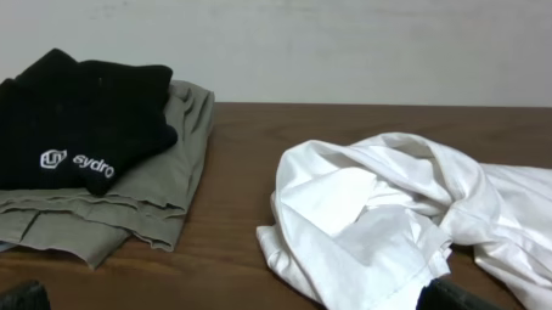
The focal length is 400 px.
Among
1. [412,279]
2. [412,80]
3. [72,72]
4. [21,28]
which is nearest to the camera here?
[412,279]

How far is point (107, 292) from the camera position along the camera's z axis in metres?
0.290

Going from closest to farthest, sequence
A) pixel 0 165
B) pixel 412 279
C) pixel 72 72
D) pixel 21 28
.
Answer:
pixel 412 279
pixel 0 165
pixel 72 72
pixel 21 28

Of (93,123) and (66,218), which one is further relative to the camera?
(93,123)

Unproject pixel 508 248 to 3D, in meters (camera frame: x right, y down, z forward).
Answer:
(0.198, 0.081, 0.357)

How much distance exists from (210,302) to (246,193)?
0.143 m

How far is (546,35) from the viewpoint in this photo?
0.610 meters

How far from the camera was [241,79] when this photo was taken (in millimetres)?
603

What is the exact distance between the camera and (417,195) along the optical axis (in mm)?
371

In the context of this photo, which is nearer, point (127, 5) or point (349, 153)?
point (349, 153)

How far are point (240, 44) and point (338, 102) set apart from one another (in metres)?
0.181

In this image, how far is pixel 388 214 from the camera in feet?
1.129

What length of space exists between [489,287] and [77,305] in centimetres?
32.1

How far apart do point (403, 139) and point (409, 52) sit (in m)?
0.264

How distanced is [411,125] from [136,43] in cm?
41.3

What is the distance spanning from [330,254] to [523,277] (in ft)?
0.556

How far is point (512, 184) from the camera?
0.420 metres

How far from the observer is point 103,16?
534 mm

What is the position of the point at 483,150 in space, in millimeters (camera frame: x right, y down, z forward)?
(265, -6, 536)

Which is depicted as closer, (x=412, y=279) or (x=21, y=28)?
(x=412, y=279)

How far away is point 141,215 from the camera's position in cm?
33.4

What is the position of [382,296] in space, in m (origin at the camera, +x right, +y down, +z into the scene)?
(0.073, 0.098, 0.280)

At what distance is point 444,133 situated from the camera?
572mm
